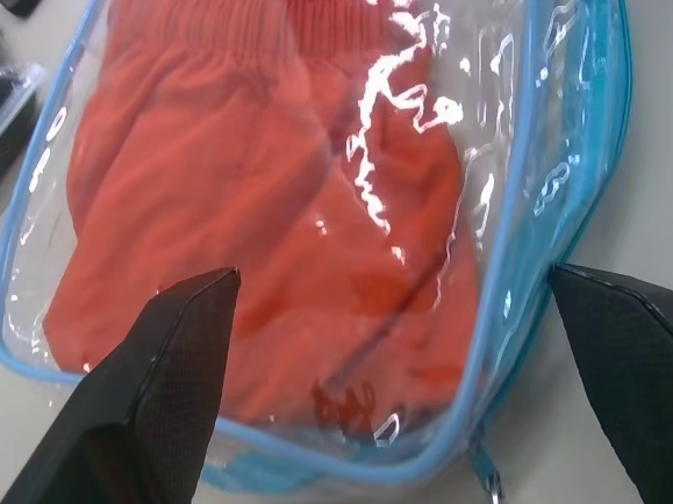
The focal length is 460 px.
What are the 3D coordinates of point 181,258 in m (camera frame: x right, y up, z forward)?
(-0.051, -0.002, 0.151)

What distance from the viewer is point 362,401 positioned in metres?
0.12

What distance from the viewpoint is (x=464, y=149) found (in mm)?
125

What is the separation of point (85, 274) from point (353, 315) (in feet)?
0.34

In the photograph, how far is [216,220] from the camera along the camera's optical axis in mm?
151

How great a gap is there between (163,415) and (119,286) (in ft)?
0.35

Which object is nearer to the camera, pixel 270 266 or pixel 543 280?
pixel 543 280

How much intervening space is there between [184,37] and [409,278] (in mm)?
131

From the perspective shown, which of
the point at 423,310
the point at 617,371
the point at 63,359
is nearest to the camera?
the point at 617,371

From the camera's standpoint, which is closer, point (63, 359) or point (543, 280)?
point (543, 280)

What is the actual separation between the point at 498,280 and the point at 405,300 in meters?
0.03

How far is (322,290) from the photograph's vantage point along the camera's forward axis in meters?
0.13

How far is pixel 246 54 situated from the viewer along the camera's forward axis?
16.2cm

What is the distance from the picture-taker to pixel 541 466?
10.4 cm

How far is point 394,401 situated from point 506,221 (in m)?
0.05

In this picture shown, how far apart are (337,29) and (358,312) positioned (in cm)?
9.4

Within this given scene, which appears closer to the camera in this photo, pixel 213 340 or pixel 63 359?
pixel 213 340

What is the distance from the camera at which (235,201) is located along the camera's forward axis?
0.15 m

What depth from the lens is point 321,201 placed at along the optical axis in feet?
0.45

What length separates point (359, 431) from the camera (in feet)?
0.38

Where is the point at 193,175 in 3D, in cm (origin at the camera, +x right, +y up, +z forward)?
(-5.0, 2.7, 16.1)

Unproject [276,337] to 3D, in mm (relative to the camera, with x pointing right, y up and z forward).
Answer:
(-17, -24, 127)

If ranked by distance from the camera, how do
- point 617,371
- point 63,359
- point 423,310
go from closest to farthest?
point 617,371 → point 423,310 → point 63,359
